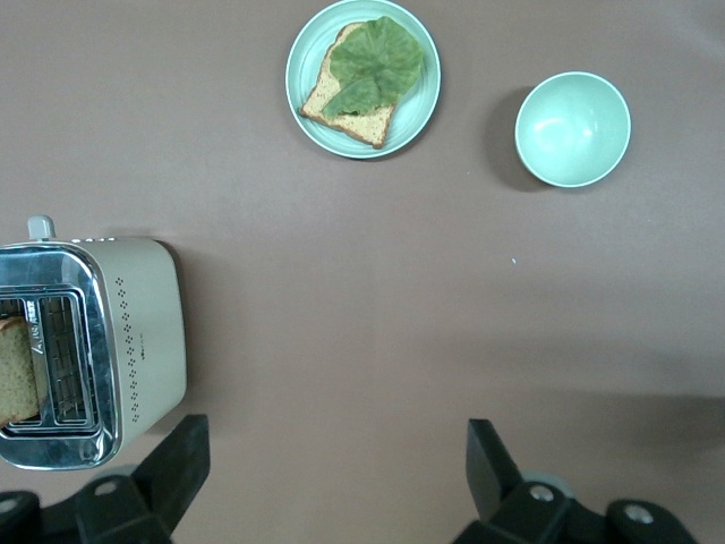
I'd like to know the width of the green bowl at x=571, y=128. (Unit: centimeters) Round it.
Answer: 13 cm
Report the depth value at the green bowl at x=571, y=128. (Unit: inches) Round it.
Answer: 22 in
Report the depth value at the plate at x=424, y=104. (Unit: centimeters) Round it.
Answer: 57 cm
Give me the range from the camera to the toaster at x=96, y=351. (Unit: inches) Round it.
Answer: 18 in
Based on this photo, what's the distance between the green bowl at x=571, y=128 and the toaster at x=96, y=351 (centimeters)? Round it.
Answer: 62 cm
